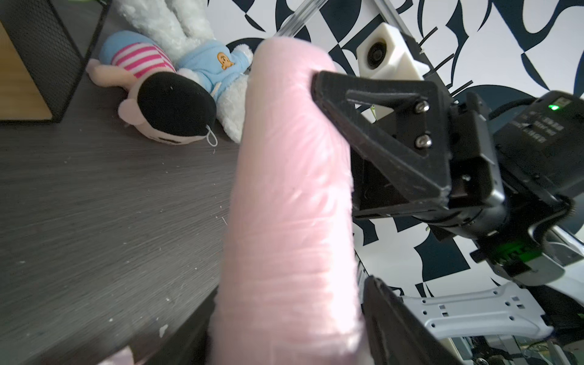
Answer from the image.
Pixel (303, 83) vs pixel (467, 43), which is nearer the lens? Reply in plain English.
Pretty sure it's pixel (303, 83).
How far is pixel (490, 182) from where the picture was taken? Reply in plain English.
It's about 9.9 cm away.
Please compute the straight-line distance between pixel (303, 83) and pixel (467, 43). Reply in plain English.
It comes to 68.5 cm.
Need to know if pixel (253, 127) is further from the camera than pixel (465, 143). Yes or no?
no
